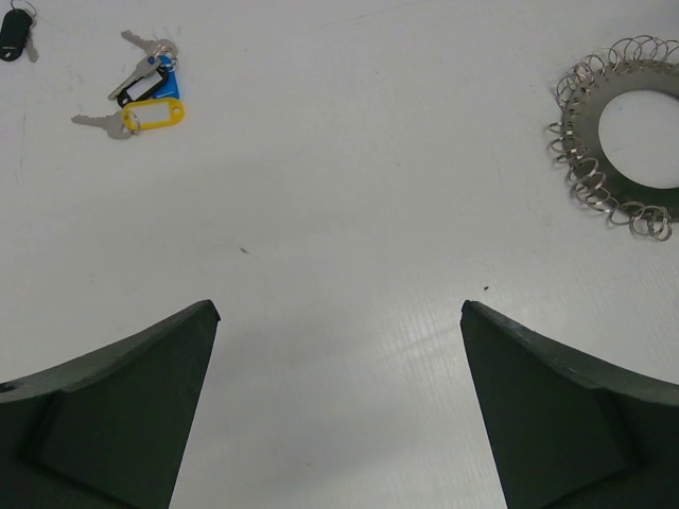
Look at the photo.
[INFO] the tag at <152, 113> maximum length: 4.9 cm
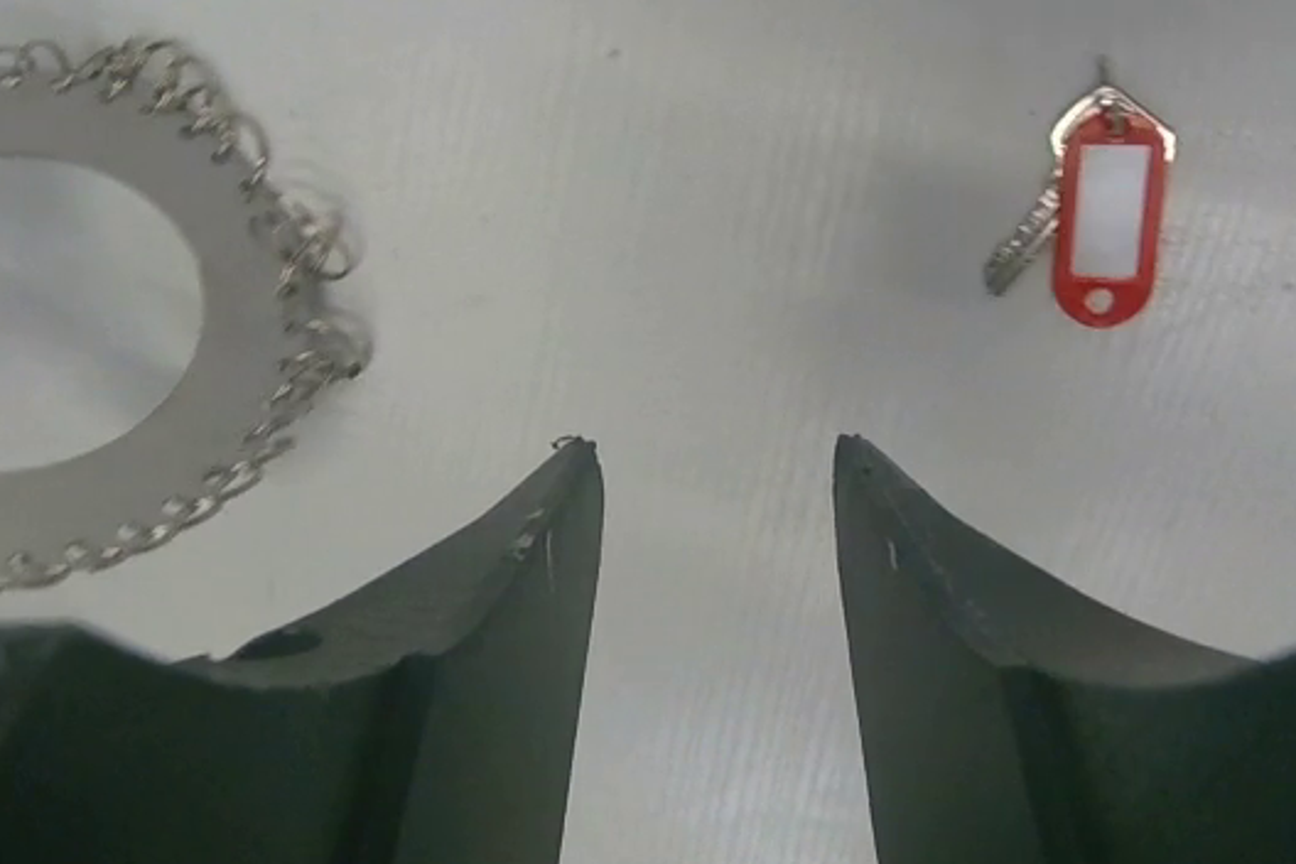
[INFO] the red tag maximum length: 5.0 cm
